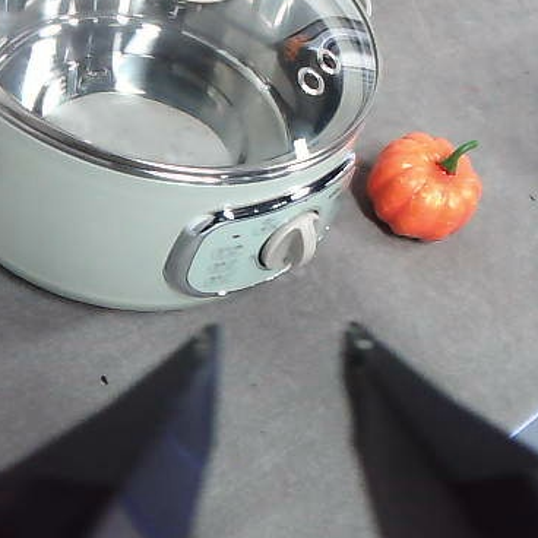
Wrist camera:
Turn the image a quarter turn counterclockwise. Which of the knob at pixel (x=290, y=247) or the green stem at pixel (x=449, y=165) would then be further left?
Answer: the green stem
Suppose the frame gets spun around a half turn. Would the pumpkin at pixel (x=423, y=184) then be to the right or left of the lid at pixel (x=69, y=24)?
Answer: left
